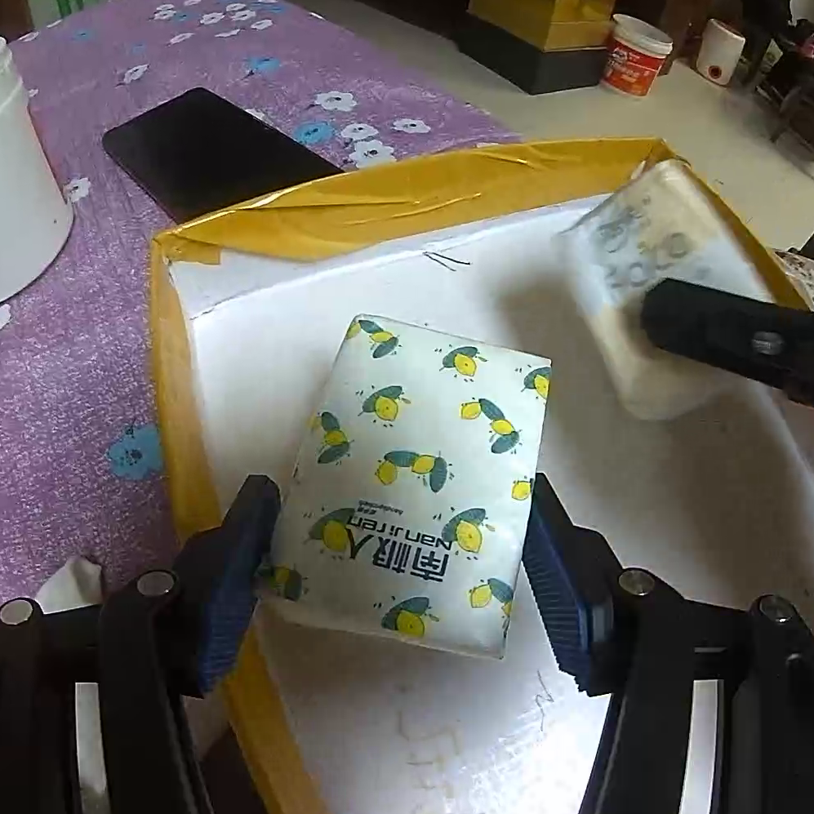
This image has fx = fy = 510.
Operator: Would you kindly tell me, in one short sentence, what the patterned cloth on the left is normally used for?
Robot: It is normally used to cover and protect a surface such as a table or bed.
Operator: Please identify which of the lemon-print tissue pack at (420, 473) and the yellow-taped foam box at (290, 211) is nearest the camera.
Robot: lemon-print tissue pack
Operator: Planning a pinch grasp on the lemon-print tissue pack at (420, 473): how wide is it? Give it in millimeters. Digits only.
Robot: 50
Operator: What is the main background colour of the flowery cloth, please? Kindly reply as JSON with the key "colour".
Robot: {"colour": "purple"}
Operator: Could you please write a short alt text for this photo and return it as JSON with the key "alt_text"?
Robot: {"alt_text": "A packet with a fruit pattern sits between two dark gripper fingers over a shallow white box, beside a flowery cloth."}
